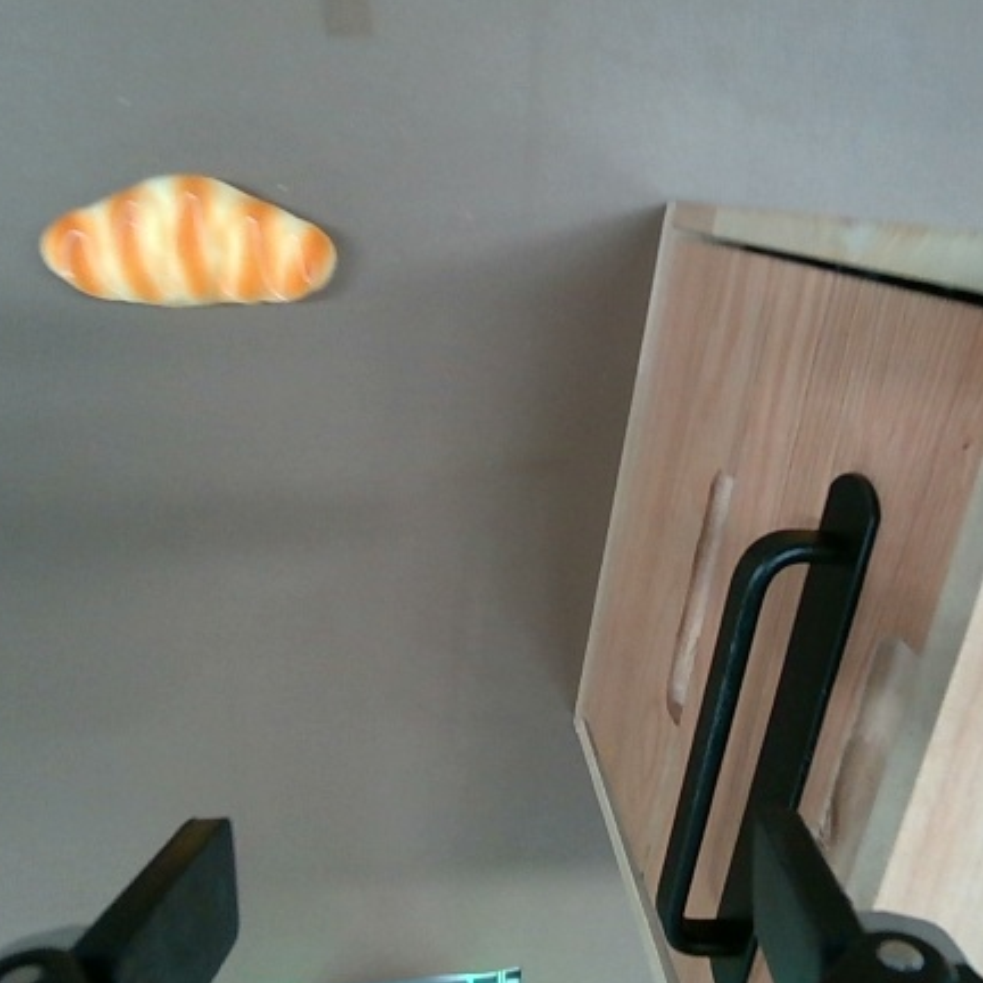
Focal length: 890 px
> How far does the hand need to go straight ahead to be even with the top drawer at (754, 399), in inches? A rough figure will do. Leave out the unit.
8
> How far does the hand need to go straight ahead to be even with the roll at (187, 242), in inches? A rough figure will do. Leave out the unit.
11
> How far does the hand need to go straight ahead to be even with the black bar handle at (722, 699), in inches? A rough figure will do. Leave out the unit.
5
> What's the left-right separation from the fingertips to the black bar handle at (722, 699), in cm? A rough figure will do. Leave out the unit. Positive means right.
7
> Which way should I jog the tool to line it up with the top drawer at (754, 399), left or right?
right
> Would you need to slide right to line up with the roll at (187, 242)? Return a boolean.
false
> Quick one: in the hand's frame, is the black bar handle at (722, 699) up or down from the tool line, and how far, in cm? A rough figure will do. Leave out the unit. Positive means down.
3
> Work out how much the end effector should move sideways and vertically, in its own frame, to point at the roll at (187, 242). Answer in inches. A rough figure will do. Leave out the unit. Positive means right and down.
(-6, -5)
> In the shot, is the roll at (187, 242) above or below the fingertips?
above
